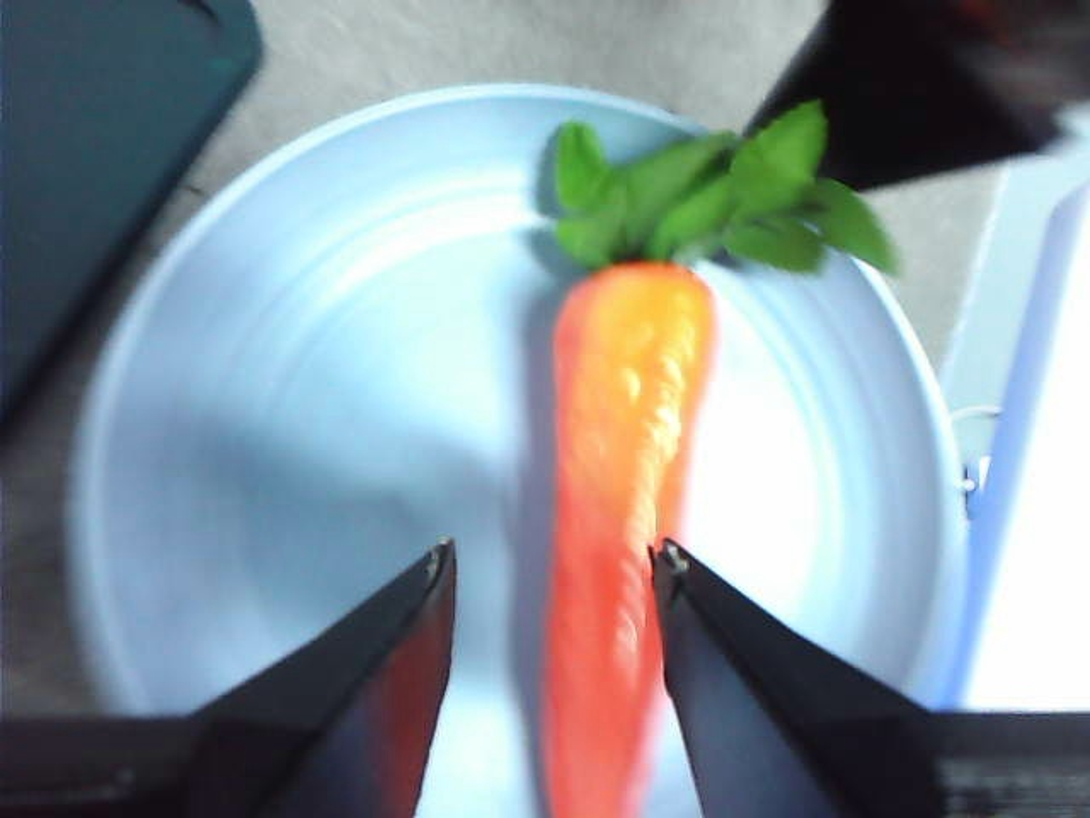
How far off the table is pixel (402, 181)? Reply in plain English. It's 1.9 centimeters up.
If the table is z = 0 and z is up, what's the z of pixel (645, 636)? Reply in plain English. It's 3.1 centimeters up.
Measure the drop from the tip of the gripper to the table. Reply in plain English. The drop is 9.9 centimeters.
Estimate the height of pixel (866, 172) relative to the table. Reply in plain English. It's 6.9 centimeters up.
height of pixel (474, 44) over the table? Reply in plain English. It's 0.0 centimeters up.
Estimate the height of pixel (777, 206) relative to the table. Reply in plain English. It's 5.3 centimeters up.
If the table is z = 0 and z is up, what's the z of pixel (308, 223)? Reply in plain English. Its height is 2.2 centimeters.
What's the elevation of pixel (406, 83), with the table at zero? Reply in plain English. It's 0.0 centimeters up.
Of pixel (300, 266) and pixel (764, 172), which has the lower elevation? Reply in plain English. It's pixel (300, 266).
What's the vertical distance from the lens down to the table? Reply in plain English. It's 23.1 centimeters up.
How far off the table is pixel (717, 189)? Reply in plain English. It's 4.5 centimeters up.
